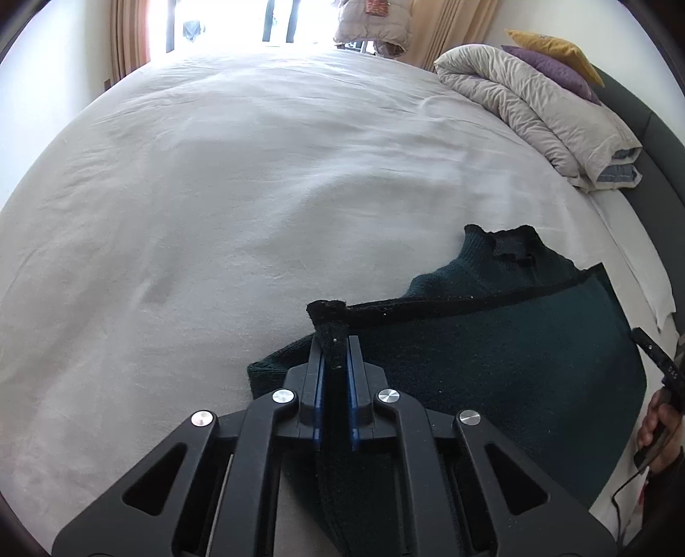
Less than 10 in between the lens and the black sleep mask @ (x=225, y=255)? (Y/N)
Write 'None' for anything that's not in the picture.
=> None
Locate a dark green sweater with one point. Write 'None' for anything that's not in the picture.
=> (x=492, y=355)
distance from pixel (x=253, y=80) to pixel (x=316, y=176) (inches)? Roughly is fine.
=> ~11 in
